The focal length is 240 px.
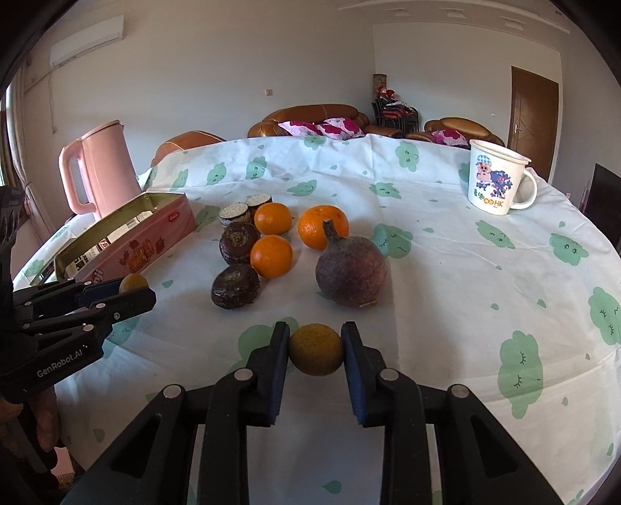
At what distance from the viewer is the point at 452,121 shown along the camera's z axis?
2.773 m

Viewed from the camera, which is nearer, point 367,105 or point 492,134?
point 492,134

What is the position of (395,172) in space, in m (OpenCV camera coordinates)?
(0.143, -0.166, 0.375)

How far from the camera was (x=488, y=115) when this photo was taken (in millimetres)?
2444

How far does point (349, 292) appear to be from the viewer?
0.147 metres

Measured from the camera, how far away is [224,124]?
2205mm

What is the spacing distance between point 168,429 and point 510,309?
227 mm

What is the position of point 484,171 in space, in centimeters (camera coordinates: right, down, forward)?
(24.0, -13.4, 24.9)

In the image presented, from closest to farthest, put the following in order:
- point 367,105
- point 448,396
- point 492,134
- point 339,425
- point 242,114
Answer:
point 448,396, point 339,425, point 242,114, point 492,134, point 367,105

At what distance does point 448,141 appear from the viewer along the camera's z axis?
8.445ft

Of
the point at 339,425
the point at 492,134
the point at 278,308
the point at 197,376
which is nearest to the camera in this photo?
the point at 339,425

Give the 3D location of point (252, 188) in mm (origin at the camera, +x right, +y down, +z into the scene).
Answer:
(-100, -130, 368)

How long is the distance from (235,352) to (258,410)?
0.287 feet

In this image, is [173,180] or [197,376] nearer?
[197,376]

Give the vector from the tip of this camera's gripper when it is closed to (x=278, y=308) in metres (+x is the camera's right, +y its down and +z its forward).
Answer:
(-0.026, -0.007, 0.042)

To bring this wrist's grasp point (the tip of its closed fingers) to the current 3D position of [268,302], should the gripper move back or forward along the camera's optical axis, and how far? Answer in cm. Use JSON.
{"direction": "forward", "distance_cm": 4.6}

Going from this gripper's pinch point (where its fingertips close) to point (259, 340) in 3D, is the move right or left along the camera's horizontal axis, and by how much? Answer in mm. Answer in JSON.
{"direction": "left", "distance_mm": 36}

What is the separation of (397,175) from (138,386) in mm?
443

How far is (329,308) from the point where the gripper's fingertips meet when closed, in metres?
0.041

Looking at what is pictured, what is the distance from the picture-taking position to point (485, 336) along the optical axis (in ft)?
0.432

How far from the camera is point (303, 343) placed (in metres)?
0.102

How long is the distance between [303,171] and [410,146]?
0.204 meters

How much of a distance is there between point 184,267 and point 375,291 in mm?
184

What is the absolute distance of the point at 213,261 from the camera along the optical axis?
22.1 cm

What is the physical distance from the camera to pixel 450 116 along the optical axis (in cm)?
294.4

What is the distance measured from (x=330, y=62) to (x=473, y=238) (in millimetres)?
3964

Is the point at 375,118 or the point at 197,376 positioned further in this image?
the point at 375,118
